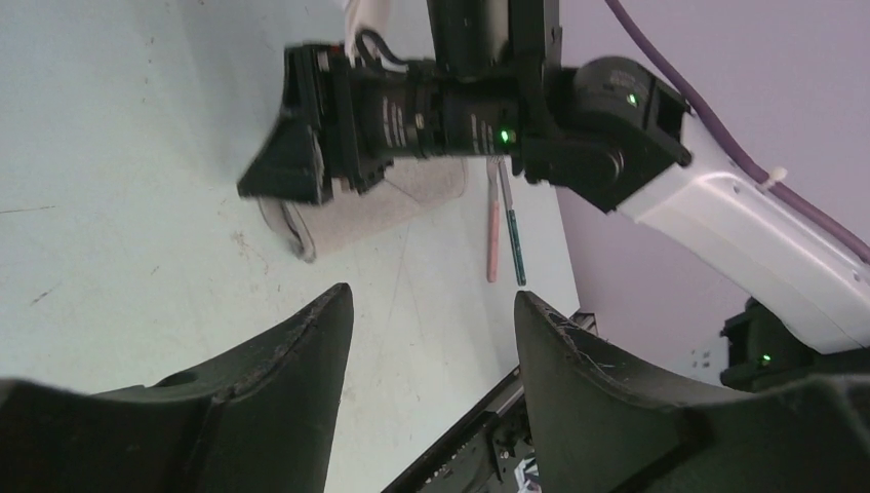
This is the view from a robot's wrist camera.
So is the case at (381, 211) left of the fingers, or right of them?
left
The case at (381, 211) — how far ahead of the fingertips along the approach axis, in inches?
8.9 inches
